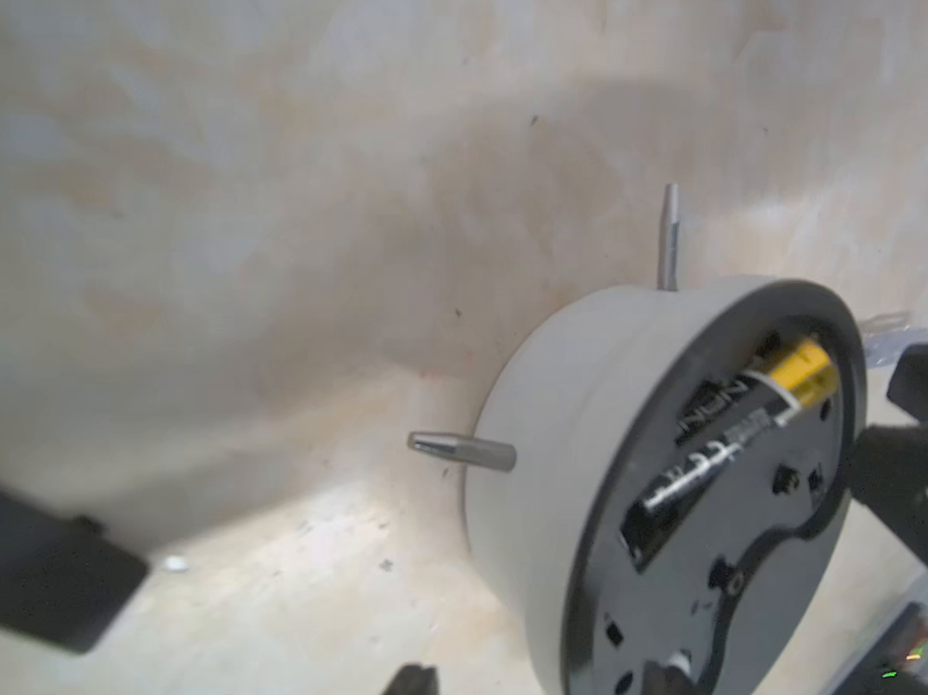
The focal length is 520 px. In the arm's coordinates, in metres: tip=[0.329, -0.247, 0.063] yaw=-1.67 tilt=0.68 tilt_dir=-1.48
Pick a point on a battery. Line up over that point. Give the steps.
Battery: pixel (706, 463)
Where the gripper would land: (404, 542)
Gap right in the picture ≈ 0.042 m
Gap up in the picture ≈ 0.029 m
Picture right, in the arm's axes = (cos(yaw), sin(yaw)) = (cos(-1.67), sin(-1.67)) = (-0.099, -0.995)
Picture up, in the arm's axes = (-sin(yaw), cos(yaw)) = (0.995, -0.099)
Move = gap right × picture right + gap up × picture up = 0.042 × (-0.099, -0.995) + 0.029 × (0.995, -0.099) = (0.025, -0.045) m
Target = tip + move = (0.329, -0.247) + (0.025, -0.045) = (0.354, -0.292) m
Distance to move = √(0.025² + (-0.045)²) = 0.051 m
Lined up already (within 0.02 m)? 0.051 ≥ 0.02, so no
